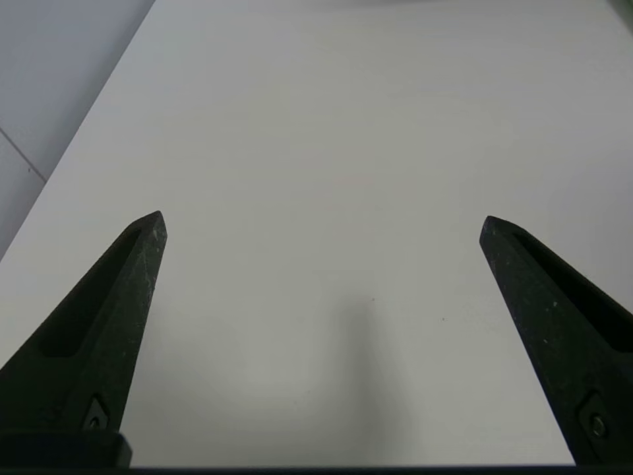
Operator: Let me know the depth of the surface at 256,23. I need it in centimeters. Return JSON.
Robot: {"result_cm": 39.3}
Operator: Let me know the depth of the surface at 105,187. I need it in centimeters. Return JSON.
Robot: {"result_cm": 27.8}
Operator: Let me know the depth of the surface at 506,353. I need it in centimeters. Return JSON.
Robot: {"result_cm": 18.4}
